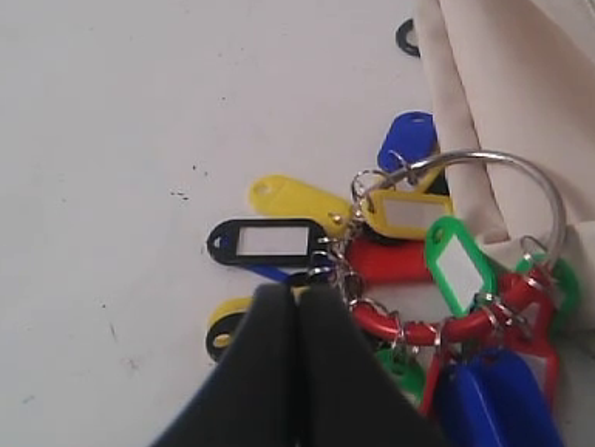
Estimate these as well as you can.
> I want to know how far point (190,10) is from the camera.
About 0.423 metres
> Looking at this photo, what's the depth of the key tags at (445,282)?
About 0.274 metres
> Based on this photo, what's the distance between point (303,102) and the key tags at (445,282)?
About 0.128 metres
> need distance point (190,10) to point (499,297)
About 0.262 metres
